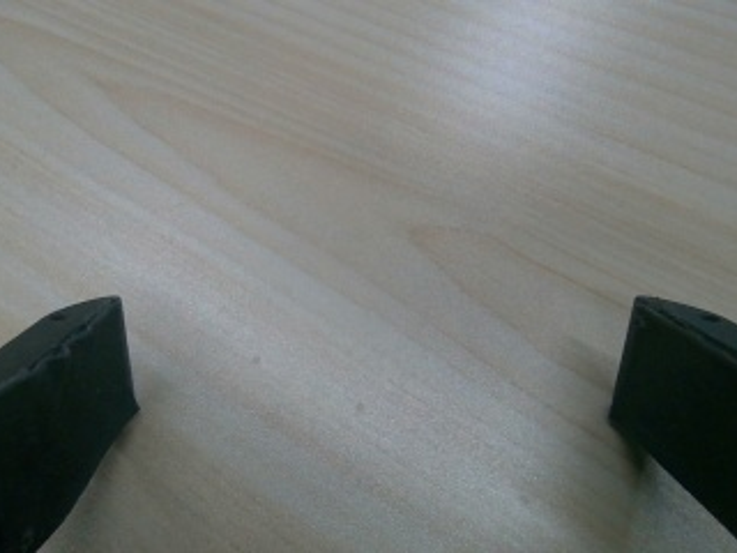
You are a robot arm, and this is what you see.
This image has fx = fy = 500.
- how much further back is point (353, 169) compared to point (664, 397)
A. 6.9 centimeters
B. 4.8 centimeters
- B
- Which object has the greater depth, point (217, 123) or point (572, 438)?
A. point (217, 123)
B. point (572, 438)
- A
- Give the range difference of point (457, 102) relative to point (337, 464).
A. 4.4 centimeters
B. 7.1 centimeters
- A
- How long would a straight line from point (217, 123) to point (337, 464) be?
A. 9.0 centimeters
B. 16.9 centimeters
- A
